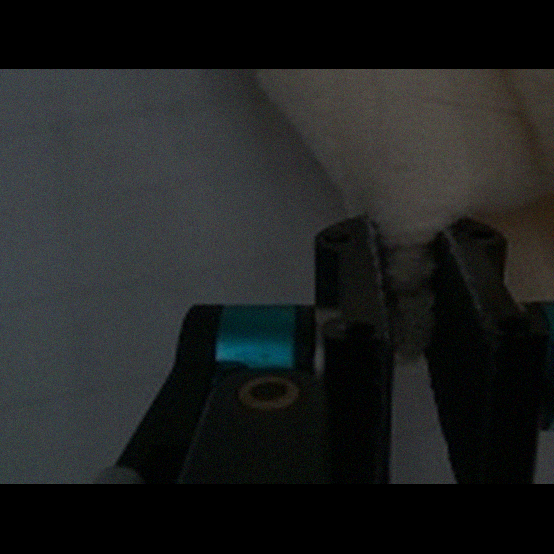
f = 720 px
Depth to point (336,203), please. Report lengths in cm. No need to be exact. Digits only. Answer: 15
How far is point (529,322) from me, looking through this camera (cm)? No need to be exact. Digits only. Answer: 8
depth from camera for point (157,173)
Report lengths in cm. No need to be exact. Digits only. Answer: 15
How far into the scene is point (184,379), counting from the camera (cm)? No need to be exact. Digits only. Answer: 8
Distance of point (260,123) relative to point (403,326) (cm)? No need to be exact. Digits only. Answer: 6
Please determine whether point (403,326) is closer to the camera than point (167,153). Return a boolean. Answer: True
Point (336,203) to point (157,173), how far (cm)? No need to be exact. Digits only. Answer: 4
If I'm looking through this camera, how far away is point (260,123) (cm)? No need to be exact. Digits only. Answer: 15
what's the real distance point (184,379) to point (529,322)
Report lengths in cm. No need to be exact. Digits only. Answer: 4
